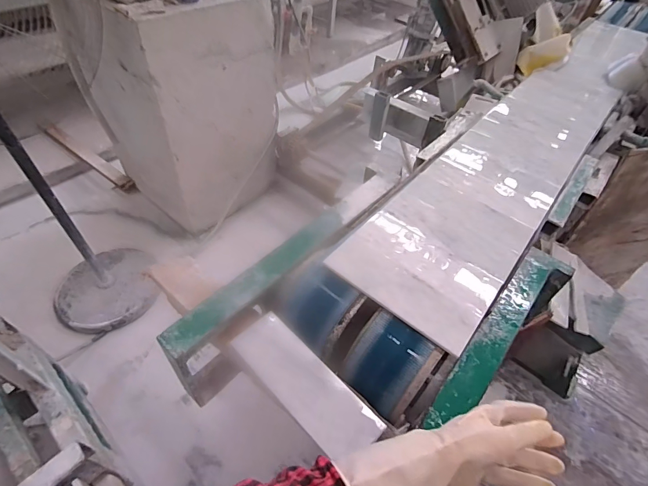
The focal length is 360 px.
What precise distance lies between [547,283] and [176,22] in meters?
1.26

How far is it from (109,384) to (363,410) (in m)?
1.05

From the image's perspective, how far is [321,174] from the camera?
1833mm

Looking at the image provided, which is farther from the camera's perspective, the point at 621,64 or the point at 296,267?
the point at 621,64

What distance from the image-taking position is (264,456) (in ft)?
3.93

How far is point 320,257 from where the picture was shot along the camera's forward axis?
756 millimetres

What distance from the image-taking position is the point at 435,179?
918mm

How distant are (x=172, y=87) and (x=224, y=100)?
24.4 cm

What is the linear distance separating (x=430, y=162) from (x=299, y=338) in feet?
1.99

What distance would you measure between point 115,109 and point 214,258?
29.67 inches

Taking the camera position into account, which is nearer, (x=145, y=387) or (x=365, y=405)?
(x=365, y=405)

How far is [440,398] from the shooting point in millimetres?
602

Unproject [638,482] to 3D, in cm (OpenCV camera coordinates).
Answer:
(100.9, 76.8, 115.7)

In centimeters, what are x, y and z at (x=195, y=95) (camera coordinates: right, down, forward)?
(-47.0, -53.9, 131.8)

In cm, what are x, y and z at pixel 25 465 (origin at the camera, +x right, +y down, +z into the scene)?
(-64.4, 48.0, 77.9)

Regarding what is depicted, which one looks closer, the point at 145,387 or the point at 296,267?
the point at 296,267

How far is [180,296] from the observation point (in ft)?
2.62

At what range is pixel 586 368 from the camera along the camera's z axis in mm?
1411

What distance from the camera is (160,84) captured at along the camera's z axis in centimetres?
118.9

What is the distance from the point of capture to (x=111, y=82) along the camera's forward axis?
50.13 inches

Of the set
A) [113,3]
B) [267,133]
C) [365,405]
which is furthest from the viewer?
[267,133]

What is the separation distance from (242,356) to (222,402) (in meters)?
0.70

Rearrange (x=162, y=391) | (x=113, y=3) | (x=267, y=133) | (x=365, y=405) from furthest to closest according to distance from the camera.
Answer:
(x=267, y=133) → (x=162, y=391) → (x=113, y=3) → (x=365, y=405)
